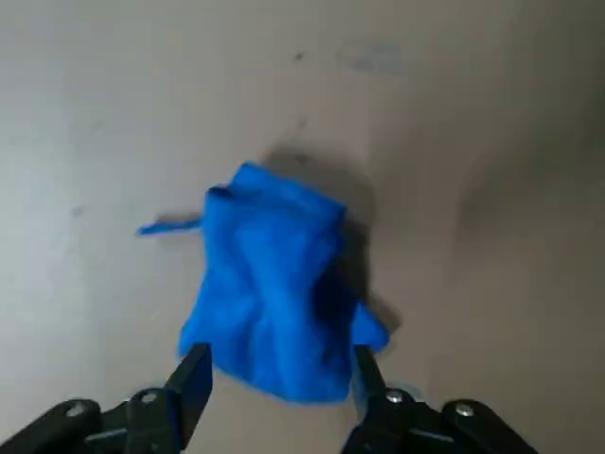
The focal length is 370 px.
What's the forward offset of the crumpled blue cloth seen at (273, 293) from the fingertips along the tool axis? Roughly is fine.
About 5 cm along the axis.
